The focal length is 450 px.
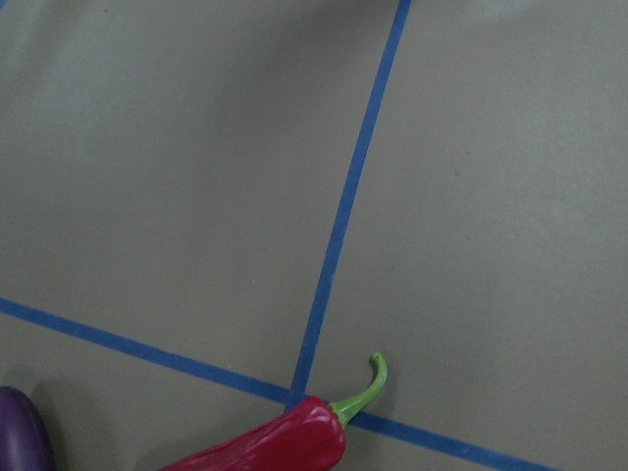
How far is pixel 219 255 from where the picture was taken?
32.8cm

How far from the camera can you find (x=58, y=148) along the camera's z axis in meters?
0.37

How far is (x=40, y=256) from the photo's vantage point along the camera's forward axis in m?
0.34

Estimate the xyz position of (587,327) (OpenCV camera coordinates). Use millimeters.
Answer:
(175, 60, 289)

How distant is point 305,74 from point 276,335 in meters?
0.21

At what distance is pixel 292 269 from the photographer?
32.0cm

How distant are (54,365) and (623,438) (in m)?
0.37

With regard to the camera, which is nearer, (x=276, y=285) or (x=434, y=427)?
(x=434, y=427)

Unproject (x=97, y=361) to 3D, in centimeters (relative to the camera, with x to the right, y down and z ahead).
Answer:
(-14.9, 8.8, 31.2)

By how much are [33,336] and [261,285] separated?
0.548 ft

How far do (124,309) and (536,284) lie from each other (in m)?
0.28

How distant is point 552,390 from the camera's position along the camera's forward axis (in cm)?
27.9

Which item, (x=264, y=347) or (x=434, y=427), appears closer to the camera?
(x=434, y=427)

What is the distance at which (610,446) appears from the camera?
0.27 meters

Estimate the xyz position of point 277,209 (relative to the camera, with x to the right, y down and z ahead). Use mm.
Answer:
(-27, -18, 335)

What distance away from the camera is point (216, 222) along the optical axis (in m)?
0.34

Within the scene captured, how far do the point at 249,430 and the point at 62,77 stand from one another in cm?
33.7

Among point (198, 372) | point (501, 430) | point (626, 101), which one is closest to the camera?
point (501, 430)

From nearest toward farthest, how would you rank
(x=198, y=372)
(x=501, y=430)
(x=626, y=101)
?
1. (x=501, y=430)
2. (x=198, y=372)
3. (x=626, y=101)

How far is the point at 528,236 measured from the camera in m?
0.31

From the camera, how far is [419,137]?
34.3 cm

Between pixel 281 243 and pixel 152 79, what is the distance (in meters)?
0.19

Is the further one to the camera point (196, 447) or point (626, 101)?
point (626, 101)
